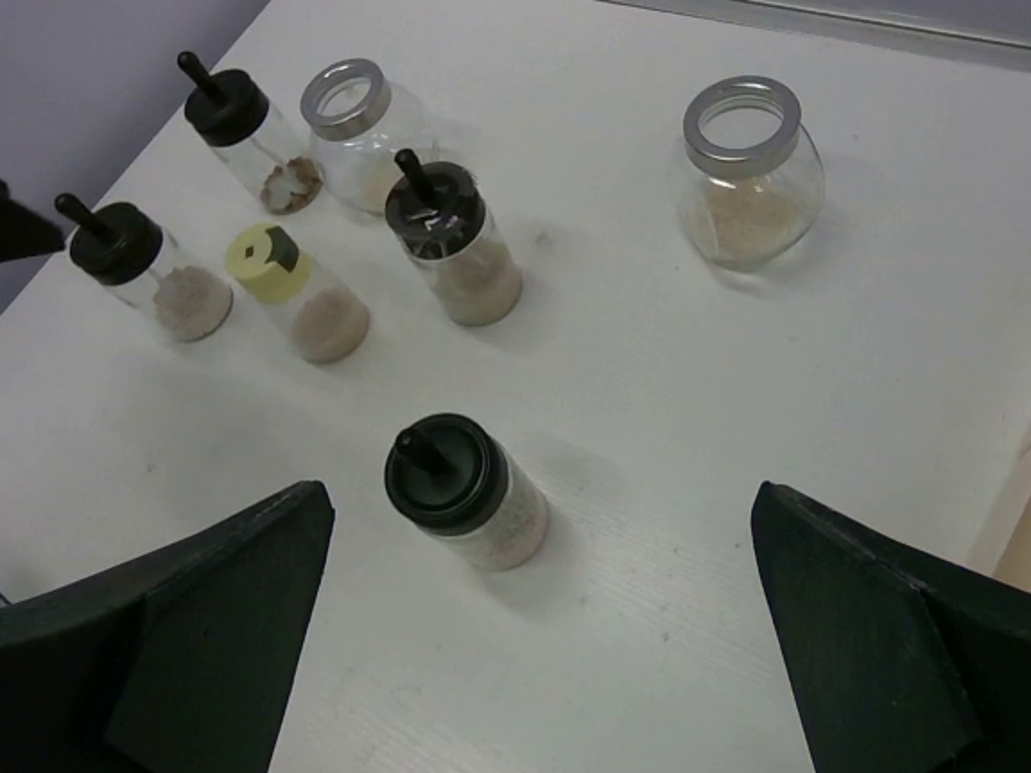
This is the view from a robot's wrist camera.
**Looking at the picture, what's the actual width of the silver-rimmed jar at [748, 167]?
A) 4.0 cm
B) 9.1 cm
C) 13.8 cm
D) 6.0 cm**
B

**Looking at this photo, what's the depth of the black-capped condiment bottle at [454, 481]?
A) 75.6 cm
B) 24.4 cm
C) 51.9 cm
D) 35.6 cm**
D

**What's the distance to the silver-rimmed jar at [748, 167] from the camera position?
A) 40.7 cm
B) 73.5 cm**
A

